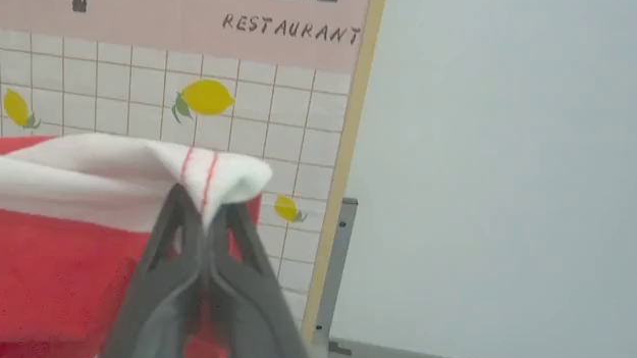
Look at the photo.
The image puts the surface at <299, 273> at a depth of 75.8cm.
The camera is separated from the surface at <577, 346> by 98.7cm.
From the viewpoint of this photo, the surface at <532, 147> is 85.0cm away.
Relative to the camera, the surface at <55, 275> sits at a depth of 12.1cm.
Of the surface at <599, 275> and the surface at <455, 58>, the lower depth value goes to the surface at <455, 58>.
